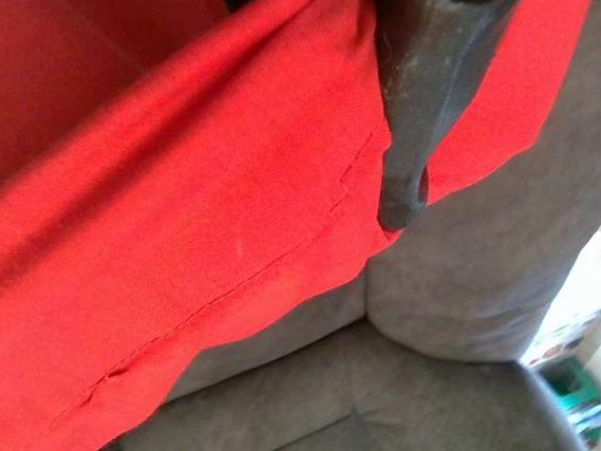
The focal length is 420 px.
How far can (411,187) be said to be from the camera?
0.074 metres

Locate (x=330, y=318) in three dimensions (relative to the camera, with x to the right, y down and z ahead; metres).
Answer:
(0.046, 0.147, 0.660)

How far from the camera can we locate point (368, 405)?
64.3cm

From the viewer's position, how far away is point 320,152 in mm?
60

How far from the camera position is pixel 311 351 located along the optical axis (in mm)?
683

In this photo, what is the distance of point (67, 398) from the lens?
0.076 metres

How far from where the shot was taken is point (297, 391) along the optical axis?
654 millimetres

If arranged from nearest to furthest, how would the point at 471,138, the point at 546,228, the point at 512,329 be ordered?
the point at 471,138, the point at 546,228, the point at 512,329

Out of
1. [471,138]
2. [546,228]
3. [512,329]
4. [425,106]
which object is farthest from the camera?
[512,329]

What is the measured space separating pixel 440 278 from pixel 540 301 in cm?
17.9

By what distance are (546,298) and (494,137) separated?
1.990ft

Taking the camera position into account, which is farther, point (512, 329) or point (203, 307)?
point (512, 329)

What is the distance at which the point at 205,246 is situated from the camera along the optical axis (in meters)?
0.063

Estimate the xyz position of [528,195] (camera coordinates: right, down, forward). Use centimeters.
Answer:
(22.2, -2.9, 40.3)

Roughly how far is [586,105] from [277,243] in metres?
0.379

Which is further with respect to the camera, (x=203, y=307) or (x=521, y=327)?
(x=521, y=327)

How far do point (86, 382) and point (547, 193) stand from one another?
435 mm

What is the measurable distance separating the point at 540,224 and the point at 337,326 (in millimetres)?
359

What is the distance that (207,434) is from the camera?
0.643 m

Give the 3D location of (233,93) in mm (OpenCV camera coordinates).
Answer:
(-9, -17, 54)

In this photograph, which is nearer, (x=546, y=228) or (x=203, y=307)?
(x=203, y=307)

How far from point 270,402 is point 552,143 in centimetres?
52.6

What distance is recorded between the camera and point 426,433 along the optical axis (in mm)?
617
